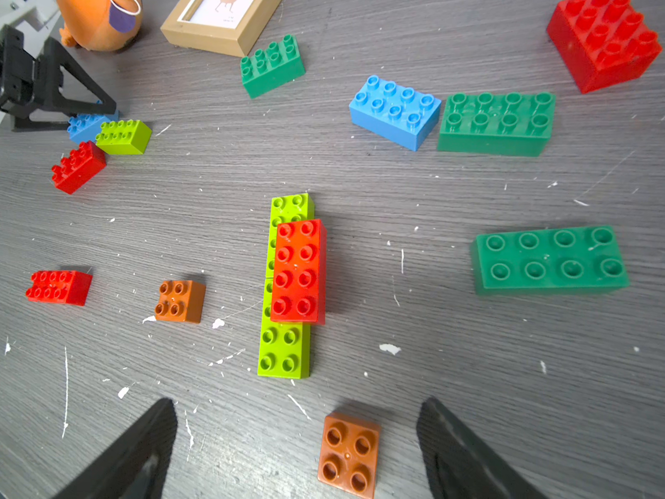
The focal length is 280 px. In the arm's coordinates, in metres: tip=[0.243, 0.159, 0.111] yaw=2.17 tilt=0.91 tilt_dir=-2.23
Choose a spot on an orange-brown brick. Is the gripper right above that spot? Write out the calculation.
Orange-brown brick: at (349, 454)
Where the gripper would land: (360, 393)
Error right in the image ≈ -0.005 m
Error up in the image ≈ -0.028 m
Image right, in the arm's axes = (cos(yaw), sin(yaw)) = (cos(2.17), sin(2.17)) = (-0.564, 0.826)
Image up, in the arm's axes = (-sin(yaw), cos(yaw)) = (-0.826, -0.564)
Move = error right × image right + error up × image up = -0.005 × (-0.564, 0.826) + (-0.028) × (-0.826, -0.564) = (0.026, 0.012) m
New position = tip + move = (0.243, 0.159) + (0.026, 0.012) = (0.269, 0.171) m
Distance to move = √(0.026² + 0.012²) = 0.029 m
Lined up (within 0.02 m)? 0.029 ≥ 0.02, so no
